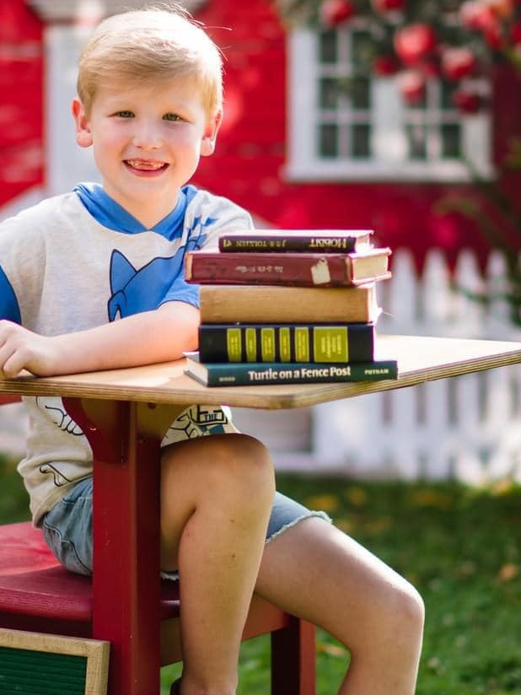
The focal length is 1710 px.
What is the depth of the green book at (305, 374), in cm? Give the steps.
Endpoints: (187, 372), (397, 374)
Actual size ≈ 34.7 cm
Size in pixels = √((397 - 187)² + (374 - 372)²) = 210 px
Depth = focal length × actual size / size in pixels = 1710 × 34.7 / 210 = 282.6 cm
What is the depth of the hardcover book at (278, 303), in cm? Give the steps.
Endpoints: (199, 305), (377, 303)
Actual size ≈ 29.8 cm
Size in pixels = √((377 - 199)² + (305 - 303)²) = 178 px
Depth = focal length × actual size / size in pixels = 1710 × 29.8 / 178 = 286.3 cm
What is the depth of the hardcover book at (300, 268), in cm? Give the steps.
Endpoints: (184, 270), (390, 266)
Actual size ≈ 34.6 cm
Size in pixels = √((390 - 184)² + (270 - 266)²) = 206 px
Depth = focal length × actual size / size in pixels = 1710 × 34.6 / 206 = 287.2 cm
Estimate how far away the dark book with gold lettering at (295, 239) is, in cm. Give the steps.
Endpoints: (218, 241), (373, 241)
Actual size ≈ 26.3 cm
Size in pixels = 373 - 218 = 155 px
Depth = focal length × actual size / size in pixels = 1710 × 26.3 / 155 = 290.1 cm
